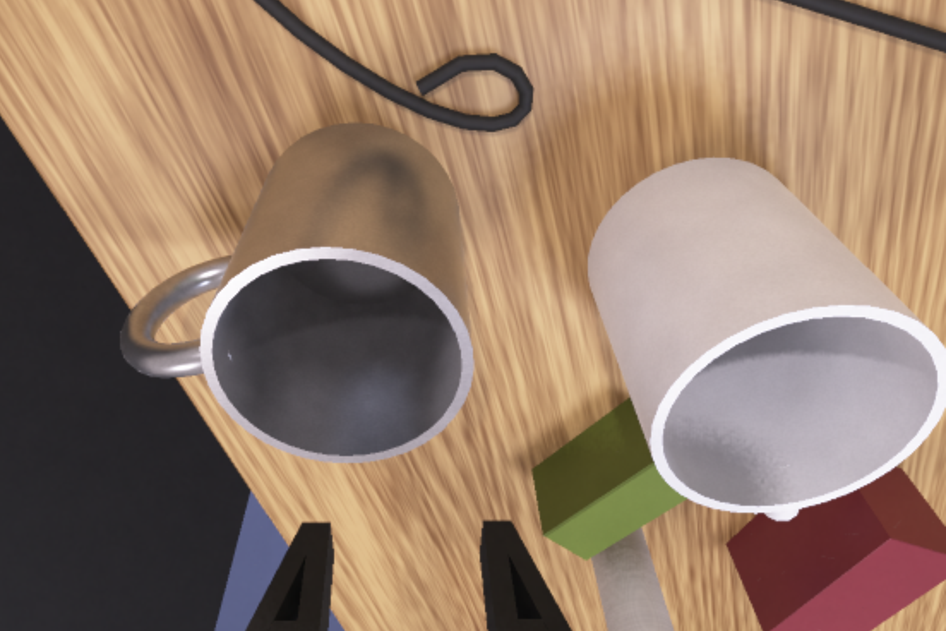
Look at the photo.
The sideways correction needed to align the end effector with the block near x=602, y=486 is 79 millimeters right.
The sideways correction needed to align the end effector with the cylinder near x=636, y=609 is 97 millimeters right.
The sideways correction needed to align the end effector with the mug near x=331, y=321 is 25 millimeters left.
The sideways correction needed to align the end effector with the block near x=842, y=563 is 178 millimeters right.
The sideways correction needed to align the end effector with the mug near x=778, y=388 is 123 millimeters right.
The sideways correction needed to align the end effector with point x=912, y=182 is 168 millimeters right.
